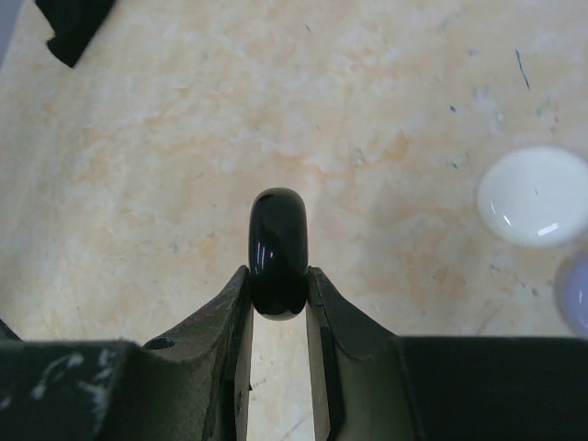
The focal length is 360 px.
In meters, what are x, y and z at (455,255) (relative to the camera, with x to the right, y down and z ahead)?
(0.088, 0.018, 0.195)

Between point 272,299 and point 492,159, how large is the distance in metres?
0.149

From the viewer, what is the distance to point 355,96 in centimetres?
24.3

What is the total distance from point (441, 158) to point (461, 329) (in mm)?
95

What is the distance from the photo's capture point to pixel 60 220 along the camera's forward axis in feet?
1.330

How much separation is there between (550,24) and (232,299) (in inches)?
8.64

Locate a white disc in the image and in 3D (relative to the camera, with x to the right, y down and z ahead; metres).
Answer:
(536, 197), at (0.112, -0.012, 0.165)

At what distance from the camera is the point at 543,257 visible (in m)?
0.175

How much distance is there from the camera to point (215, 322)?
0.292ft

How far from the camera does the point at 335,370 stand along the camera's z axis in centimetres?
6.5

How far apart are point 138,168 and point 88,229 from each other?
0.090 meters

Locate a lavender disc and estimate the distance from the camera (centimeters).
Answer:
(574, 293), 15.6 centimeters

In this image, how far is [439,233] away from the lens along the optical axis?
0.660 feet

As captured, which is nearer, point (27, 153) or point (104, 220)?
point (104, 220)

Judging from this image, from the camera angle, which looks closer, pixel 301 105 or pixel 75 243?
pixel 301 105

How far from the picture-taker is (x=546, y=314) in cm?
17.1

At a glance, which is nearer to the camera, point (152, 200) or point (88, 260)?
point (152, 200)

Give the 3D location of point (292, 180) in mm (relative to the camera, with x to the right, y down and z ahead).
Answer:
(-1, -30, 256)

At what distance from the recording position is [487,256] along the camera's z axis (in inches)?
7.37
